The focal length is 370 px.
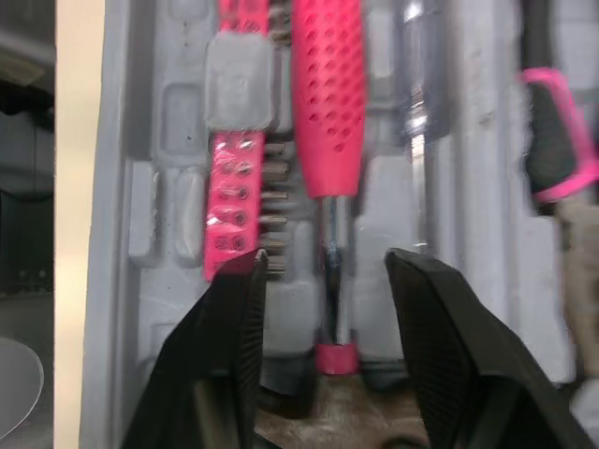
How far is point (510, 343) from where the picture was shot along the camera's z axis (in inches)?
2.38

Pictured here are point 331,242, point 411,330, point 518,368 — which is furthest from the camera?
point 331,242

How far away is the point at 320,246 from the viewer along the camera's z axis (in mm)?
113

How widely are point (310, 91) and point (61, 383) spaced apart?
122 mm

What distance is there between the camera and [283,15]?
123 mm

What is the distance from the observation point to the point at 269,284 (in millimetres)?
111

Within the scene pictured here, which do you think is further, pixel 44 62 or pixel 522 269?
pixel 44 62

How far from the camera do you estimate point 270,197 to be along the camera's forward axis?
11.3 centimetres

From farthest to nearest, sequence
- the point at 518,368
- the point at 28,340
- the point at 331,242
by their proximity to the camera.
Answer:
the point at 28,340 > the point at 331,242 > the point at 518,368

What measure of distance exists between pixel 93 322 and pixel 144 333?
0.049 ft

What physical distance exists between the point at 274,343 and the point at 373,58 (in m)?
0.098

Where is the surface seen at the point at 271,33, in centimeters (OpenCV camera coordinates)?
(-1.0, -6.5, 12.2)

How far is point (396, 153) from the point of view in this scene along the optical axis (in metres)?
0.117

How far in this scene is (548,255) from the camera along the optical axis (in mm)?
115

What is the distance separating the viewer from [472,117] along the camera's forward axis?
11.3cm

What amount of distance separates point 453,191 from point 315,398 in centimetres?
7.5

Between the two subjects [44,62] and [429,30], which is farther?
[44,62]

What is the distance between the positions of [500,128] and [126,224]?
0.121m

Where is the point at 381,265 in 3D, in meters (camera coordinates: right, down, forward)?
(0.024, 0.012, 0.111)

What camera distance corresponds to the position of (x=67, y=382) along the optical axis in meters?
0.117

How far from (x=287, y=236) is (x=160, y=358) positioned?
0.061m

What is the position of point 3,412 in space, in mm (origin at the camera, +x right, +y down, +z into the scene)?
(-148, 91, 179)

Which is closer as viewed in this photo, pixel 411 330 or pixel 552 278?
pixel 411 330
